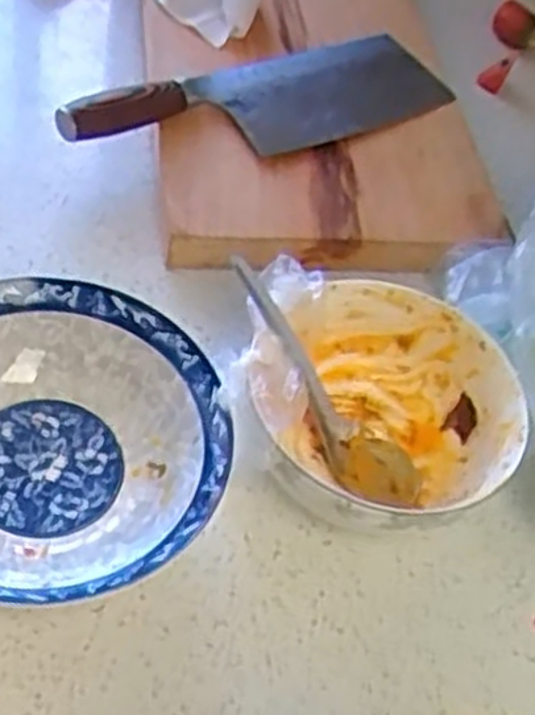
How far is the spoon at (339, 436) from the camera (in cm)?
54.3
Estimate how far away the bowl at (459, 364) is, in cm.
53.8
